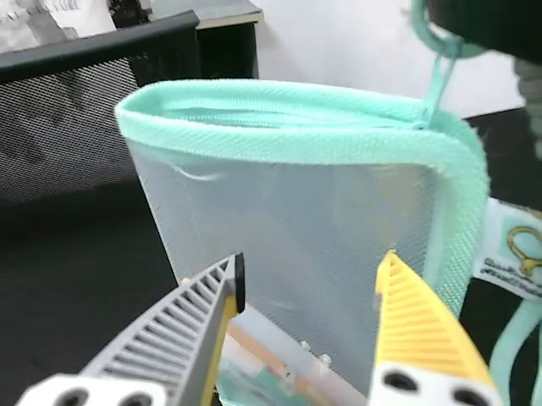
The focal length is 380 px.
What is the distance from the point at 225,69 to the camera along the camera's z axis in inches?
79.16

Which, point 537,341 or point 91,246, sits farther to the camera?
point 91,246

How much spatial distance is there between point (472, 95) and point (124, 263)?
39.58 inches

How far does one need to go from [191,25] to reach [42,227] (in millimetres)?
310

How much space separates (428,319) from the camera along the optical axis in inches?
3.61

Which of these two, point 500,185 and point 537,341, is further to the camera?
point 500,185

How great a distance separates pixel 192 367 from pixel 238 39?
6.643ft

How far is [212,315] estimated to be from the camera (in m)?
0.100

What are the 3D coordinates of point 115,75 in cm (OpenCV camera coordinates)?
(-19.7, -16.5, 52.1)

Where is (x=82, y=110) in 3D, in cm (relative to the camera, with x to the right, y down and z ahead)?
(-25.2, -12.4, 54.4)

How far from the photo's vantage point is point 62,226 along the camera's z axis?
432mm

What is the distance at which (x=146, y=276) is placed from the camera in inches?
14.29

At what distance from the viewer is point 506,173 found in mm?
460

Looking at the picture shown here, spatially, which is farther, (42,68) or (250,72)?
(250,72)

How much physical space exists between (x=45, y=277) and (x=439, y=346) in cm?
37.7

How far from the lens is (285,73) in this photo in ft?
6.667

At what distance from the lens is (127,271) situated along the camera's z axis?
370 millimetres

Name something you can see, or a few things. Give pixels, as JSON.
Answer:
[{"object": "pouch", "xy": [296, 211]}]
